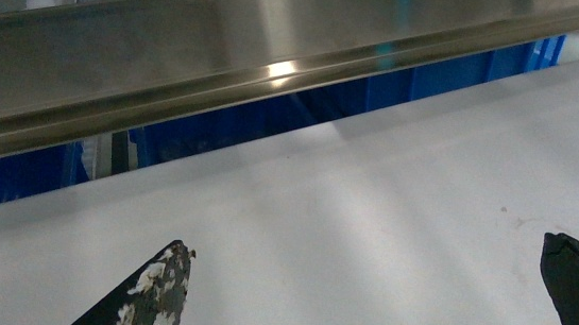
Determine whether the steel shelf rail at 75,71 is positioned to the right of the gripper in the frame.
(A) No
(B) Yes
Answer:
A
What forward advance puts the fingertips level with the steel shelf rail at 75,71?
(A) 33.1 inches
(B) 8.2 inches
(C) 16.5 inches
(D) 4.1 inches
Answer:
B
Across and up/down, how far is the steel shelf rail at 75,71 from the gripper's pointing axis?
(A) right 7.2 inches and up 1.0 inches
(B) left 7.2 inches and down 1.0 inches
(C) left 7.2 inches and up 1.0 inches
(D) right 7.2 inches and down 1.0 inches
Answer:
B
